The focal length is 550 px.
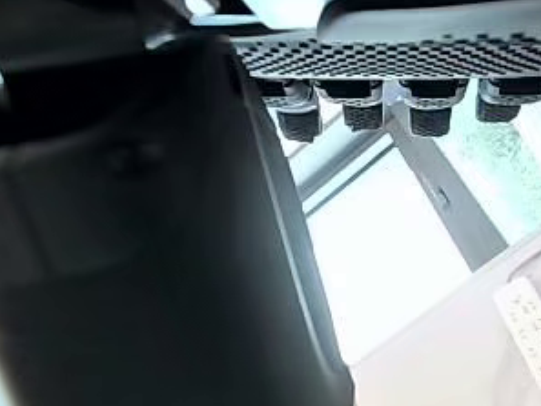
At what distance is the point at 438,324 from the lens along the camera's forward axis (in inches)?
40.75

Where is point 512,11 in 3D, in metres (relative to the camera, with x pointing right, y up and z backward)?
(0.023, 0.019, -0.051)

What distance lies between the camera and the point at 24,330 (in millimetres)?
53

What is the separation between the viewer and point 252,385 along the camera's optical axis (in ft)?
0.18

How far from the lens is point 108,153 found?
0.165ft

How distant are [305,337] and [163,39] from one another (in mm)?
33

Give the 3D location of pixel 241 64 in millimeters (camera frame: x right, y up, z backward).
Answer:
(-3, 15, -62)

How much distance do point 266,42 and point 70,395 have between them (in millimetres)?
47

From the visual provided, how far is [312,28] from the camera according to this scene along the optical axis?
66 mm

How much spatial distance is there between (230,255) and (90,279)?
0.01 metres

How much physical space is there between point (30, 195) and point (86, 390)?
1.8 cm

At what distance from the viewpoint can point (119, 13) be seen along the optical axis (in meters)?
0.05

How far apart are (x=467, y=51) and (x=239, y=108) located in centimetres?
3.7

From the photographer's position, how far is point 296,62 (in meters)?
0.09

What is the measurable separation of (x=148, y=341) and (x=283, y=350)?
0.01 metres

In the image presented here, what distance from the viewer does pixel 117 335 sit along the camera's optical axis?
2.08 inches

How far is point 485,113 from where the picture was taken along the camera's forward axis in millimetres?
129

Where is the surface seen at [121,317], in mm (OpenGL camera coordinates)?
(-13, -10, -53)
